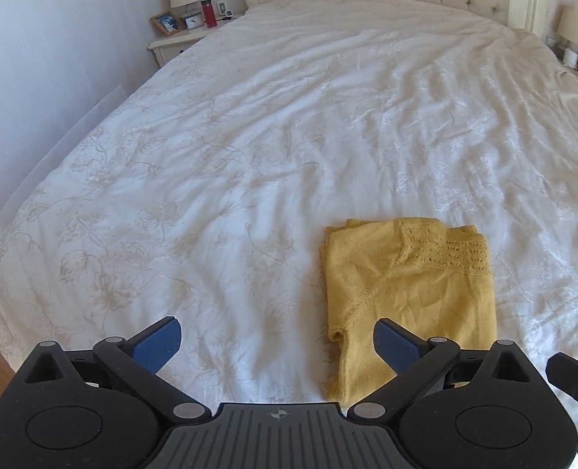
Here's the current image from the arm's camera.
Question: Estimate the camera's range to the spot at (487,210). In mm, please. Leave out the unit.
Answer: 410

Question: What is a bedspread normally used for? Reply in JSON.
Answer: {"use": "covering a bed"}

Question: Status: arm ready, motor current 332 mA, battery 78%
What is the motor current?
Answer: 332 mA

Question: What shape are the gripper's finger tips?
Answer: Rounded, elongated pads

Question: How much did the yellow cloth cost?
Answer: I can't tell its price from the photo.

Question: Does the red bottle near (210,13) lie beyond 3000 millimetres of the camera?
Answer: No

